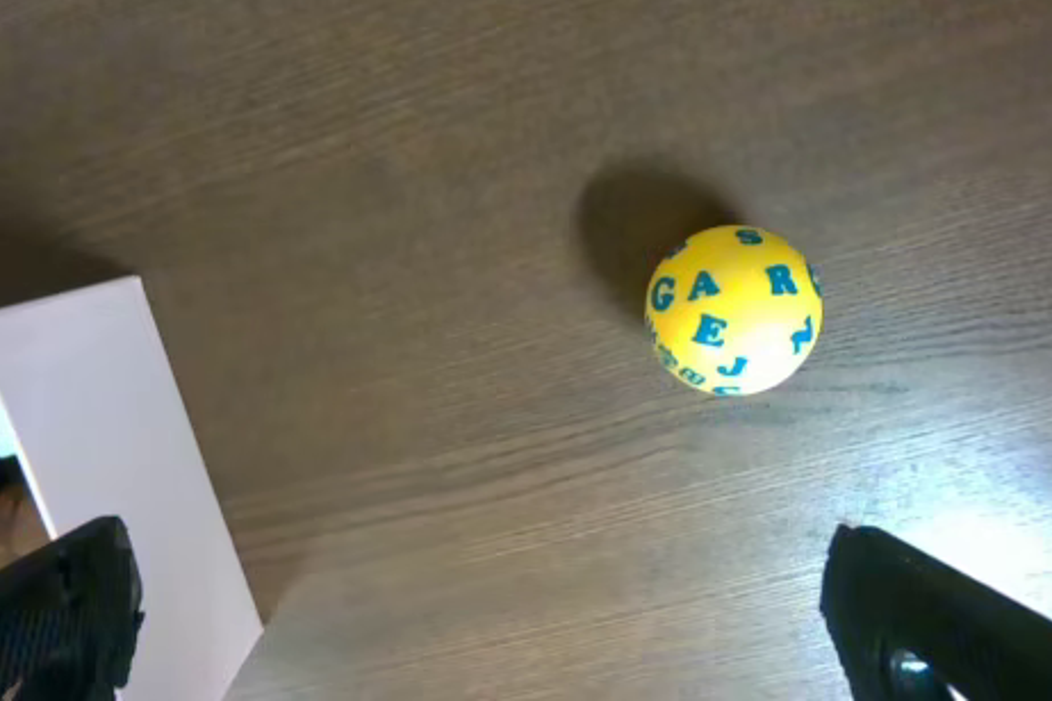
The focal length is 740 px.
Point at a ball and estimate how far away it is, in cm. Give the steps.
Position in the image: (732, 317)
Opposite edges: (647, 310), (820, 310)
Size in the image = 820 − 647 = 173 px
True size ≈ 6.2 cm
Distance = focal length × true size ÷ size in the image = 740 × 6.2 ÷ 173 = 26.5 cm
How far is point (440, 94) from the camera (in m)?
0.319
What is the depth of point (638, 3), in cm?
30.8
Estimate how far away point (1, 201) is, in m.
0.341
